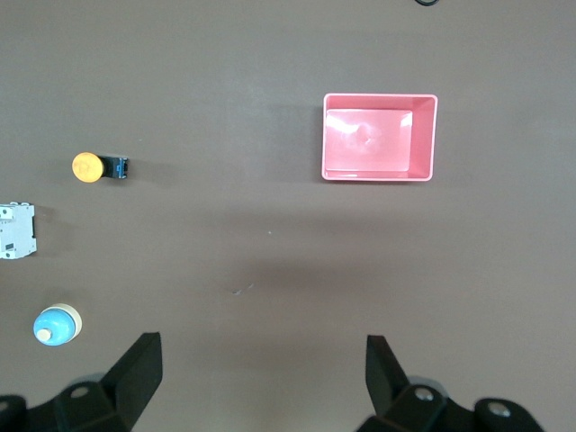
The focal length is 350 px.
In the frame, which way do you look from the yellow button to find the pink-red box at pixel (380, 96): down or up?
up
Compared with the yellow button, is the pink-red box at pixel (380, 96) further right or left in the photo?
right
